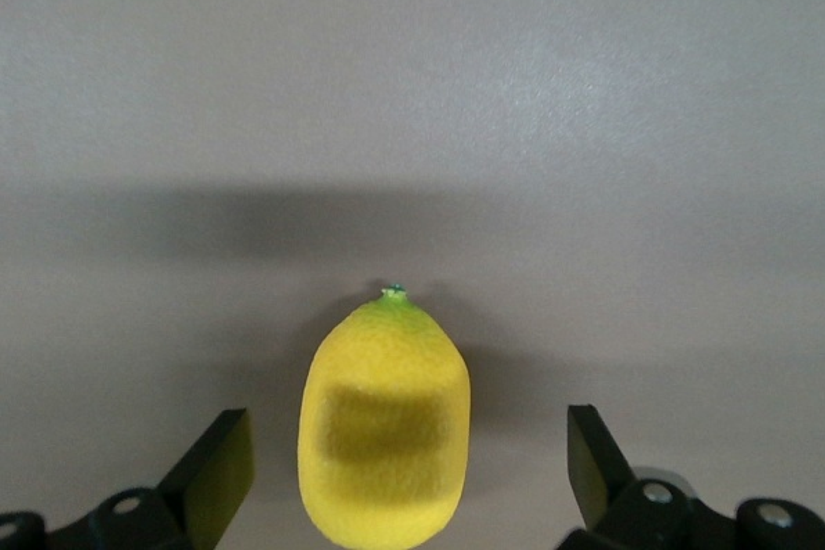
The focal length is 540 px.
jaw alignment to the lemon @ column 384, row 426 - left 0.8 cm and down 0.4 cm
